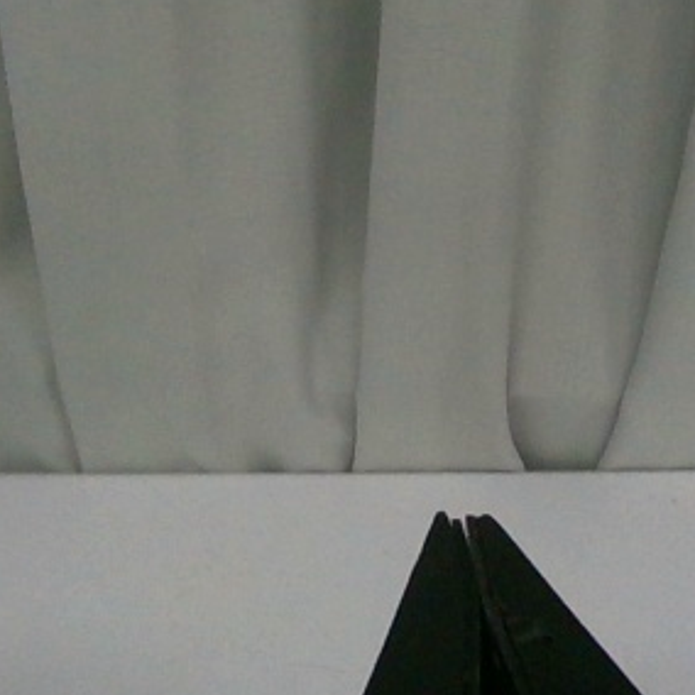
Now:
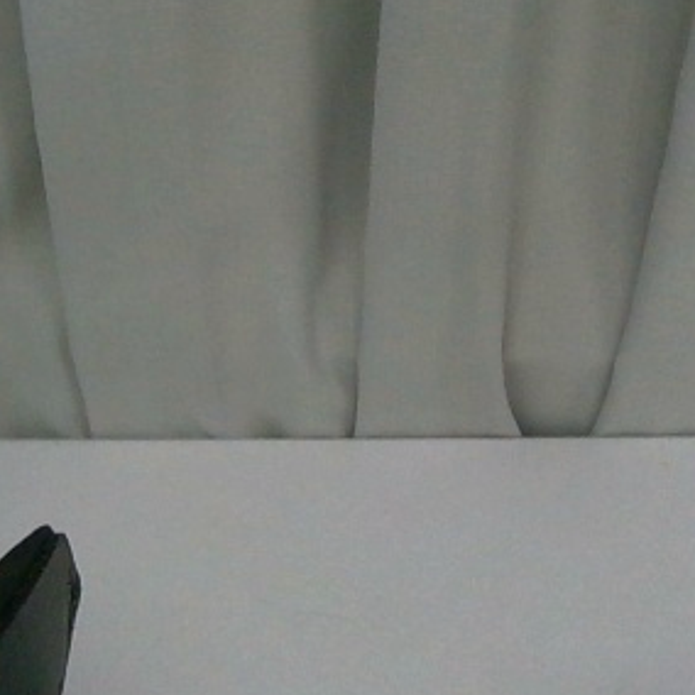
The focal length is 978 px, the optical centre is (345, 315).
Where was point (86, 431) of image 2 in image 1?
[77, 466]
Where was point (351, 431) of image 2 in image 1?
[349, 466]
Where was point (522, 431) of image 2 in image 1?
[526, 466]
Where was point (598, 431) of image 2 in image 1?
[605, 466]
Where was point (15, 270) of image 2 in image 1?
[1, 301]
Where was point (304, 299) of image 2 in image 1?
[301, 332]
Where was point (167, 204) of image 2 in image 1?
[158, 236]
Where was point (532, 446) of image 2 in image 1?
[536, 481]
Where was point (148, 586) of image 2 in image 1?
[138, 632]
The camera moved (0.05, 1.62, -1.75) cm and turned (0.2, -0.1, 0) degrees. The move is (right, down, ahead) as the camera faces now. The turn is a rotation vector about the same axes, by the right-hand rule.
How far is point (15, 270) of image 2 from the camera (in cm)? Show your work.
In image 1: (1, 301)
Lens distortion: small
With the camera's turn undone = (1, 301) rotated by (-0.2, 0.1, 0) degrees = (3, 304)
Disparity in y = 304 - 270 = 34 px
Pixels from centre = 304 - 315 = -11 px
Depth = (focal length × move down - pixels from centre × move ahead) / disparity = (978 × 1.62 - (-11) × (-1.75)) / 34 = (1584.36 - 19.25) / 34 = 1565.11 / 34 = 46.0 cm
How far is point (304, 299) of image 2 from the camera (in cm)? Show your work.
In image 1: (301, 332)
Lens distortion: small
With the camera's turn undone = (301, 332) rotated by (-0.2, 0.1, 0) degrees = (303, 335)
Disparity in y = 335 - 299 = 36 px
Pixels from centre = 335 - 315 = 20 px
Depth = (focal length × move down - pixels from centre × move ahead) / disparity = (978 × 1.62 - 20 × (-1.75)) / 36 = (1584.36 - (-35)) / 36 = 1619.36 / 36 = 45.0 cm
